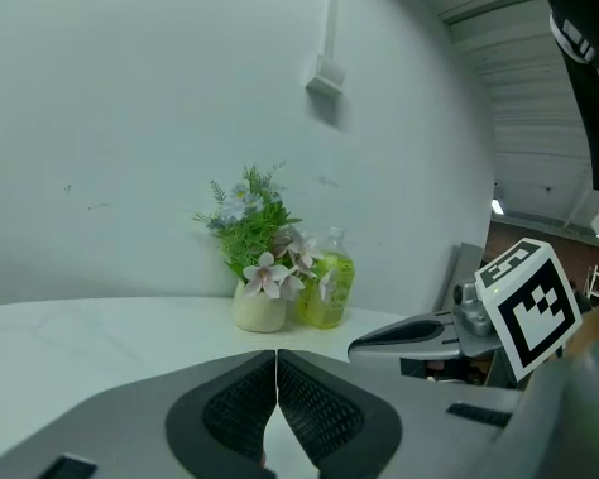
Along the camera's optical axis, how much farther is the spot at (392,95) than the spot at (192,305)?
22.5 cm.

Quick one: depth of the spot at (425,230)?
79.2 cm.

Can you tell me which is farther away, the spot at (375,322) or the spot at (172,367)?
The spot at (375,322).

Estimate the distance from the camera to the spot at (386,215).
63.7 cm.

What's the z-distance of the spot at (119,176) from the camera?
27.0 cm.

